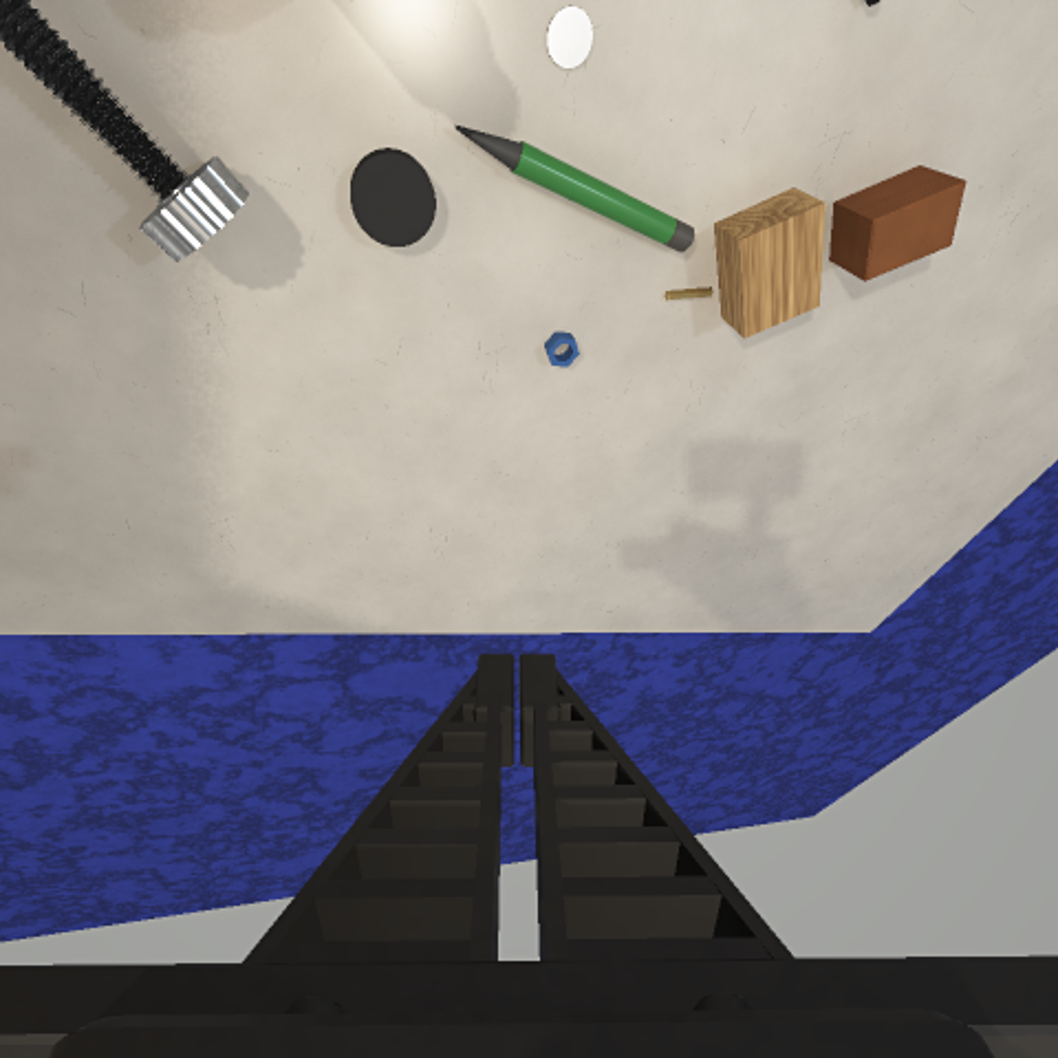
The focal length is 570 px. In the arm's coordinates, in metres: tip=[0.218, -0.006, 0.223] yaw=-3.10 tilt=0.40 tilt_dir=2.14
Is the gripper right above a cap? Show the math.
Cap: pixel (393, 197)
Going straight down, the gripper lands at: (401, 222)
Offset right in the picture ≈ -0.002 m
Offset up in the picture ≈ 0.012 m
Picture right, in the arm's axes = (cos(yaw), sin(yaw)) = (cos(-3.10), sin(-3.10)) = (-0.999, -0.042)
Picture up, in the arm's axes = (-sin(yaw), cos(yaw)) = (0.042, -0.999)
Move = offset right · picture right + offset up · picture up = -0.002 · (-0.999, -0.042) + 0.012 · (0.042, -0.999) = (0.003, -0.012) m
Target = tip + move = (0.218, -0.006) + (0.003, -0.012) = (0.221, -0.018) m
Distance to move = √(0.003² + (-0.012)²) = 0.012 m
Lined up (within 0.02 m)? 0.012 < 0.02, so yes
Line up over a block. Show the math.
Block: pixel (770, 261)
Going straight down, the gripper lands at: (401, 222)
Offset right in the picture ≈ 0.210 m
Offset up in the picture ≈ -0.030 m
Picture right, in the arm's axes = (cos(yaw), sin(yaw)) = (cos(-3.10), sin(-3.10)) = (-0.999, -0.042)
Picture up, in the arm's axes = (-sin(yaw), cos(yaw)) = (0.042, -0.999)
Move = offset right · picture right + offset up · picture up = 0.210 · (-0.999, -0.042) + (-0.030) · (0.042, -0.999) = (-0.211, 0.021) m
Target = tip + move = (0.218, -0.006) + (-0.211, 0.021) = (0.007, 0.015) m
Distance to move = √((-0.211)² + 0.021²) = 0.212 m
Lined up to begin with (within 0.02 m)? 0.212 ≥ 0.02, so no
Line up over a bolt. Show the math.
Bolt: pixel (91, 102)
Going straight down, the gripper lands at: (401, 222)
Offset right in the picture ≈ -0.116 m
Offset up in the picture ≈ 0.057 m
Picture right, in the arm's axes = (cos(yaw), sin(yaw)) = (cos(-3.10), sin(-3.10)) = (-0.999, -0.042)
Picture up, in the arm's axes = (-sin(yaw), cos(yaw)) = (0.042, -0.999)
Move = offset right · picture right + offset up · picture up = -0.116 · (-0.999, -0.042) + 0.057 · (0.042, -0.999) = (0.118, -0.052) m
Target = tip + move = (0.218, -0.006) + (0.118, -0.052) = (0.336, -0.058) m
Distance to move = √(0.118² + (-0.052)²) = 0.129 m
Lined up to begin with (within 0.02 m)? 0.129 ≥ 0.02, so no
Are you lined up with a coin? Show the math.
Coin: pixel (569, 36)
Going straight down, the gripper lands at: (401, 222)
Offset right in the picture ≈ 0.090 m
Offset up in the picture ≈ 0.071 m
Picture right, in the arm's axes = (cos(yaw), sin(yaw)) = (cos(-3.10), sin(-3.10)) = (-0.999, -0.042)
Picture up, in the arm's axes = (-sin(yaw), cos(yaw)) = (0.042, -0.999)
Move = offset right · picture right + offset up · picture up = 0.090 · (-0.999, -0.042) + 0.071 · (0.042, -0.999) = (-0.087, -0.075) m
Target = tip + move = (0.218, -0.006) + (-0.087, -0.075) = (0.131, -0.081) m
Distance to move = √((-0.087)² + (-0.075)²) = 0.115 m
Lined up (within 0.02 m)? 0.115 ≥ 0.02, so no
